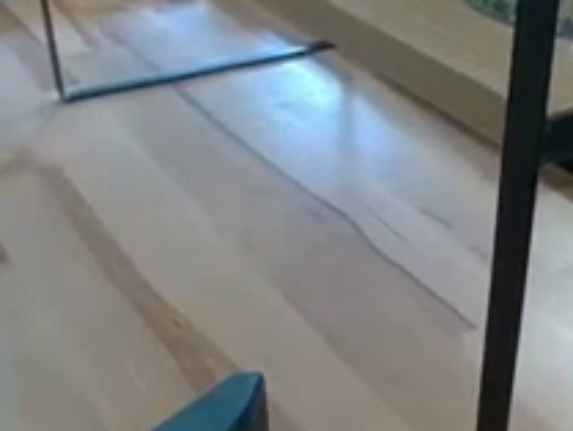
the surface at (94,53) depth (from camera): 24 inches.
the surface at (198,311) depth from viewpoint: 15 inches.
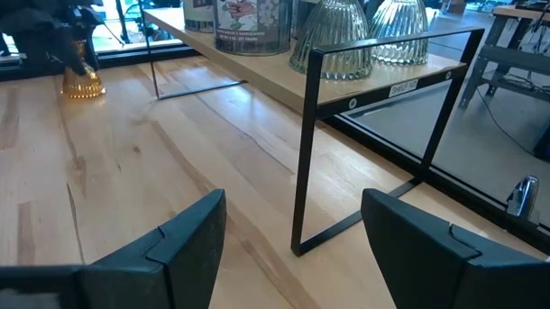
the surface at (537,167) depth (from camera): 72 inches.
the surface at (419,49) depth from viewpoint: 10 inches.
